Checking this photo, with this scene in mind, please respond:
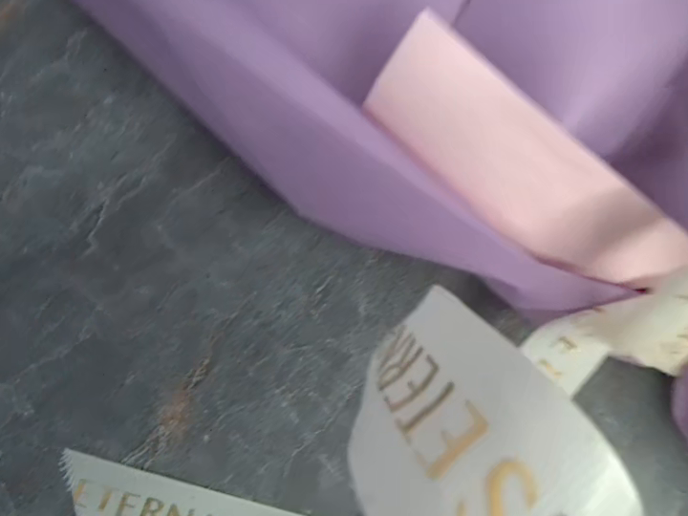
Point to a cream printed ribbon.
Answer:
[486, 484]

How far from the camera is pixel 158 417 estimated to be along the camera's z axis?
0.289 meters

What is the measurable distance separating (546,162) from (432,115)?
39 mm

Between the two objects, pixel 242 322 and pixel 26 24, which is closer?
pixel 242 322

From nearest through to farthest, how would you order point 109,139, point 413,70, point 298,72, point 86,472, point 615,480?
point 615,480 < point 413,70 < point 298,72 < point 86,472 < point 109,139

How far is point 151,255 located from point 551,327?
0.172m

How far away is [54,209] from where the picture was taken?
0.316 metres

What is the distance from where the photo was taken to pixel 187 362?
294 millimetres

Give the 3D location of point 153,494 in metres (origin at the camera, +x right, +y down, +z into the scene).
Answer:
(-0.069, 0.086, 0.280)

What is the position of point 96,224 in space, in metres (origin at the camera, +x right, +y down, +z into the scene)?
(-0.095, -0.012, 0.313)

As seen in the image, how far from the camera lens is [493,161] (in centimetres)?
21.0

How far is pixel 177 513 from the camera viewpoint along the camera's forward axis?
10.93 inches

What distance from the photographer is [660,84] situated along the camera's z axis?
0.229 meters

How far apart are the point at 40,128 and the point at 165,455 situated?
141mm

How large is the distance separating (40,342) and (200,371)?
60 millimetres

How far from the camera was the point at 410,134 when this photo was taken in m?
0.220

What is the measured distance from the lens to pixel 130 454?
287 mm
